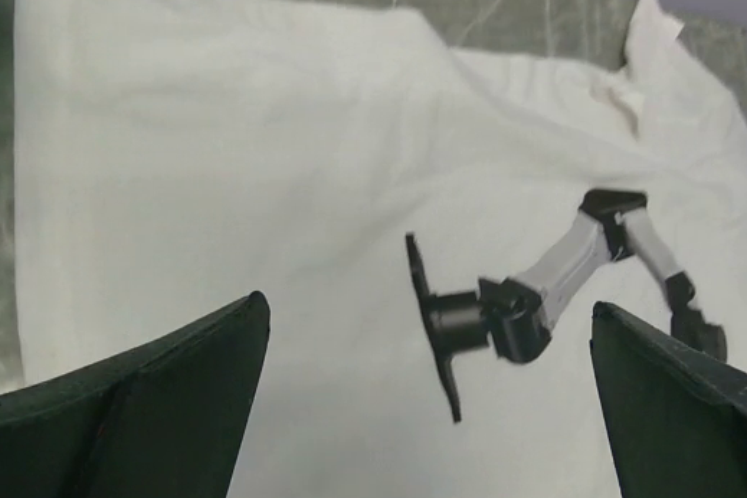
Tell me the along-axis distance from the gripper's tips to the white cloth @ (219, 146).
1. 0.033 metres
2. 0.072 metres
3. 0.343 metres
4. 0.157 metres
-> 4.
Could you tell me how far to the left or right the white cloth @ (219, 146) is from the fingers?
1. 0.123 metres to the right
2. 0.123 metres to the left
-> 2.
